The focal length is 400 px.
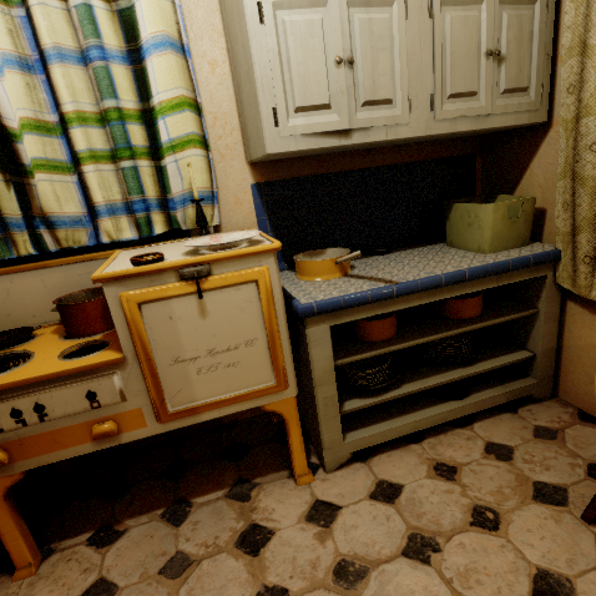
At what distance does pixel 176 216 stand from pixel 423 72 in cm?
117

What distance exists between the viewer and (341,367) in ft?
6.17

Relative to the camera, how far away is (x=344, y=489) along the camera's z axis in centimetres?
165

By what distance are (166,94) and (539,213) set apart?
5.90 feet

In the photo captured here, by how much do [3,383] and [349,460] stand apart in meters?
1.37

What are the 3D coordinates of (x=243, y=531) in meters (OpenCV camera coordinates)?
(-0.21, 0.92, 1.52)

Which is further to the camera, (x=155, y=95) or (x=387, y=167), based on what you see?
(x=387, y=167)

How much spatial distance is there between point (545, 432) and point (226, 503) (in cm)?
150

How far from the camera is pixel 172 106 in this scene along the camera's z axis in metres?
1.71

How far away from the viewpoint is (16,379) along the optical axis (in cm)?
130

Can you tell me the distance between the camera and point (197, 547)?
1.48 meters

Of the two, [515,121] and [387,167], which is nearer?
[515,121]

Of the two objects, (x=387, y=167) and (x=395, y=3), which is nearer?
(x=395, y=3)

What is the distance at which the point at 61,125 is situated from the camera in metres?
1.68

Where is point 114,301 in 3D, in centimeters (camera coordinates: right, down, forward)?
(-60, 2, 134)

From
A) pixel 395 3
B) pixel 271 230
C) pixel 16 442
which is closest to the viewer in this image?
pixel 16 442

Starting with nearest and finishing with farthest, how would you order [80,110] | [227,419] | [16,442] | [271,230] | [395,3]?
[16,442] < [395,3] < [80,110] < [271,230] < [227,419]

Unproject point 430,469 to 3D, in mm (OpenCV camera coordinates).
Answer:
(583, 754, 1682)

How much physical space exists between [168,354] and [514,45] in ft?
6.00

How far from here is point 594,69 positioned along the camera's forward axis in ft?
4.86

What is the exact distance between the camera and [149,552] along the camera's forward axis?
1.50 meters

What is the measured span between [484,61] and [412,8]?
367 mm

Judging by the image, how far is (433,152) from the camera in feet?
7.17
